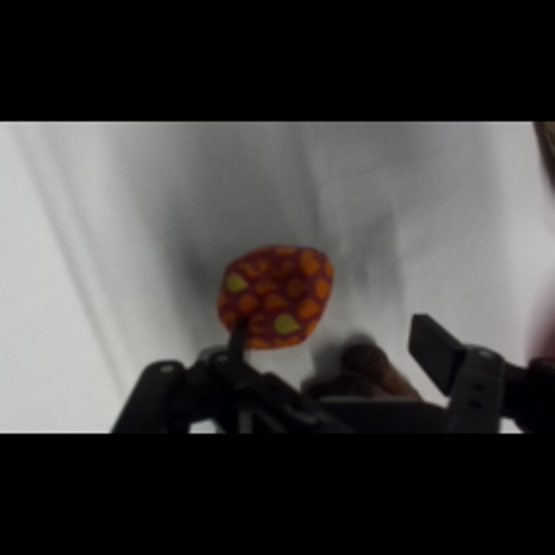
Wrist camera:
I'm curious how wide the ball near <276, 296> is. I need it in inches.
2.3 inches

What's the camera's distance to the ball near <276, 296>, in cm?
15.9 centimeters

